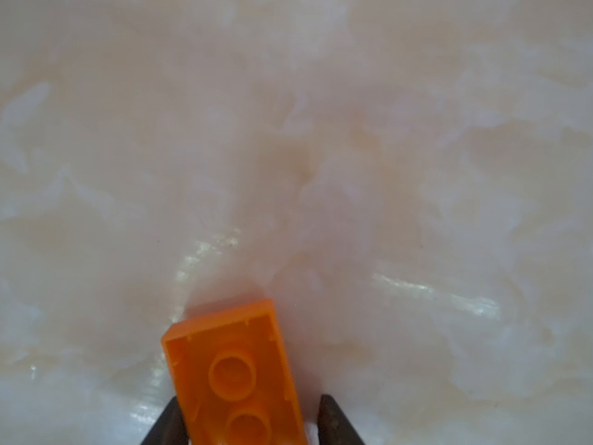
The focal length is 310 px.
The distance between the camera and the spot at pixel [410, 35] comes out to 9.4 cm.
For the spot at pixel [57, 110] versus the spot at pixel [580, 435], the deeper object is the spot at pixel [580, 435].
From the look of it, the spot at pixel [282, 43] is 9.1 cm from the camera.
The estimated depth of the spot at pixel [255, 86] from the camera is 9.1 cm.
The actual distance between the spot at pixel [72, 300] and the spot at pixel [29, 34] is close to 7.8 cm.
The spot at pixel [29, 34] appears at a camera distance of 8.4 cm.
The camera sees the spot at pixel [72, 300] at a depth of 9.0 cm.
